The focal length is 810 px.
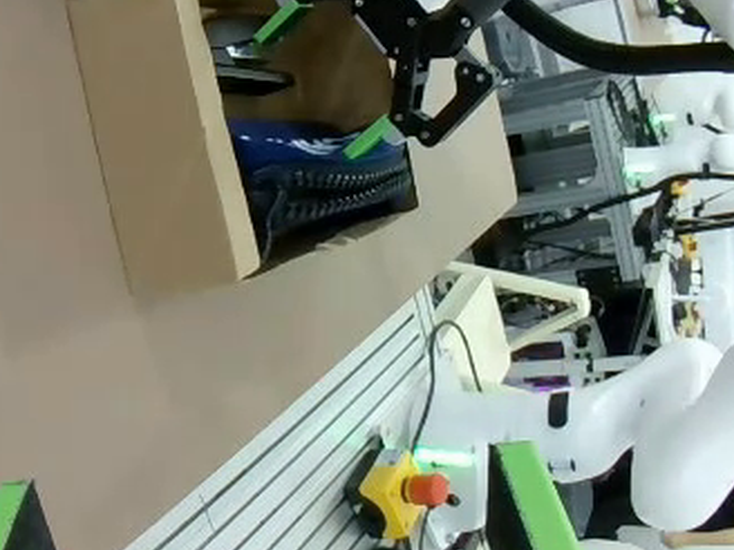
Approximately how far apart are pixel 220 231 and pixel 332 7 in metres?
0.264

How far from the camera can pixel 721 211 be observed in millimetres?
2708

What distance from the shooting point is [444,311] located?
1340mm

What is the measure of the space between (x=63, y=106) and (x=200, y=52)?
8.9cm

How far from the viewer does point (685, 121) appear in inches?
117.94

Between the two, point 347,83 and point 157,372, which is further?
point 347,83

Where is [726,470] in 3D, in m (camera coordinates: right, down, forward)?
(0.403, 0.215, 0.829)

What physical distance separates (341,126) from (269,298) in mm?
155

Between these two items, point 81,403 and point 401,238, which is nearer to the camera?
point 81,403

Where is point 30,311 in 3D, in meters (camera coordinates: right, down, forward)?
(-0.178, 0.020, 0.405)

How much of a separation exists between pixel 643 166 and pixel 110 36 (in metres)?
2.367

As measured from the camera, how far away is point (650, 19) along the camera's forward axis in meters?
2.444

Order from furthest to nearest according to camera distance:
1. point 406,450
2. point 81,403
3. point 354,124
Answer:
point 406,450
point 354,124
point 81,403

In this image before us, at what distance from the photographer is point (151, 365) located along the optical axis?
48.3cm

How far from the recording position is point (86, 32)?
0.440 m

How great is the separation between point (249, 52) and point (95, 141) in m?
0.166

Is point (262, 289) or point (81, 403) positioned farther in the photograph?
point (262, 289)

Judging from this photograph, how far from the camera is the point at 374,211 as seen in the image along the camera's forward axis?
589mm

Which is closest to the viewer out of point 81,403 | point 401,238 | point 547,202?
point 81,403

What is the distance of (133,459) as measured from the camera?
0.463m

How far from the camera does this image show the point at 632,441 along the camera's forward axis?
94.5 centimetres

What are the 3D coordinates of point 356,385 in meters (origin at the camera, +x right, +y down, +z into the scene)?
(-0.010, 0.131, 0.954)

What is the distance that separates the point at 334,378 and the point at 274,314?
1.066 ft
